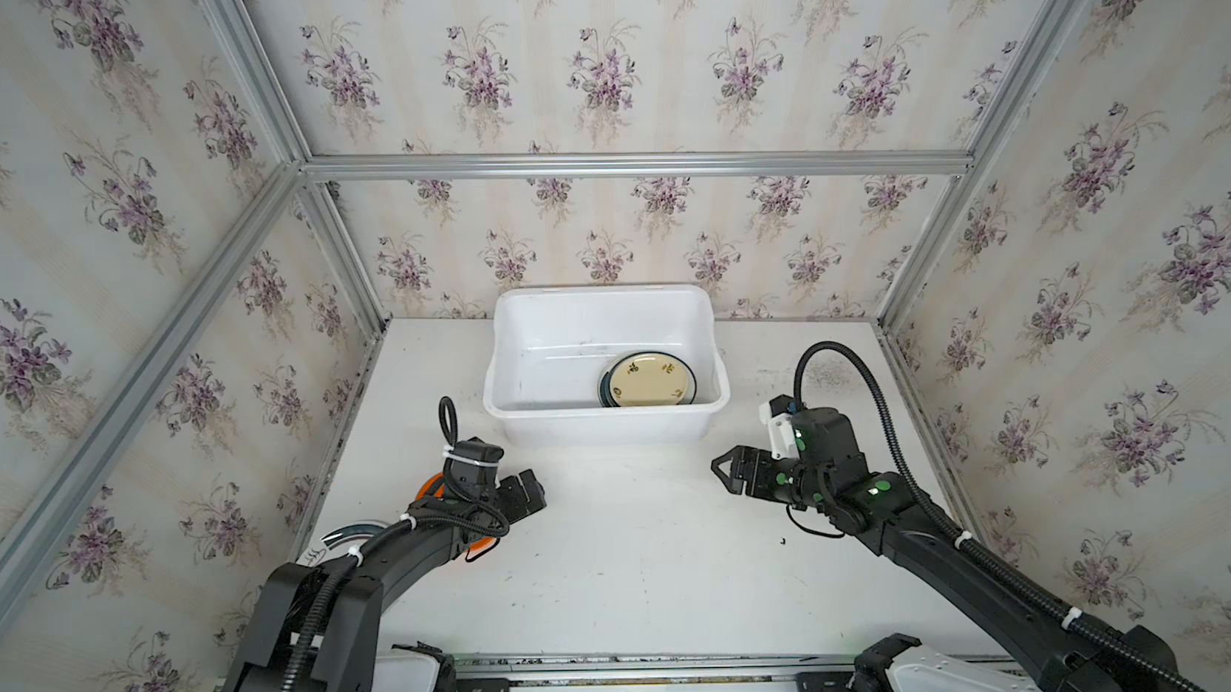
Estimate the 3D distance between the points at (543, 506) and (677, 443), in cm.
30.3
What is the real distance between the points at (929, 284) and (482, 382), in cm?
96.1
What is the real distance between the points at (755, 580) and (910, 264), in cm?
76.9
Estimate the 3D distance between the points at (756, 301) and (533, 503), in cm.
73.0
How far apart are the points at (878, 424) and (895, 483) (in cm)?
7.3
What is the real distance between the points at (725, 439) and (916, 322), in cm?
55.6
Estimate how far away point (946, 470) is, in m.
1.05
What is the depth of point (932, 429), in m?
1.12
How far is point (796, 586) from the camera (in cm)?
86.2
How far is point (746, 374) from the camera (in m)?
1.15
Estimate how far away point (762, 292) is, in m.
1.25
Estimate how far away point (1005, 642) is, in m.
0.52
